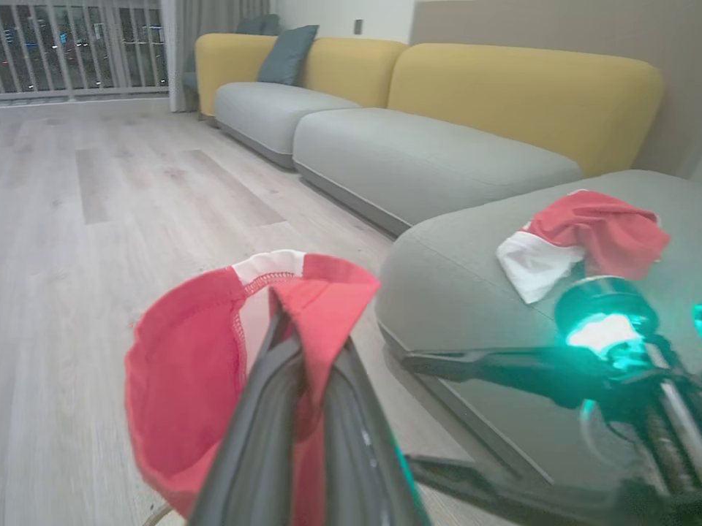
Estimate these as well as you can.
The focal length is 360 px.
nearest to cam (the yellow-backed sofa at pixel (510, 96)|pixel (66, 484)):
pixel (66, 484)
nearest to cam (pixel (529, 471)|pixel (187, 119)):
pixel (529, 471)
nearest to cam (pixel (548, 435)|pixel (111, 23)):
pixel (548, 435)
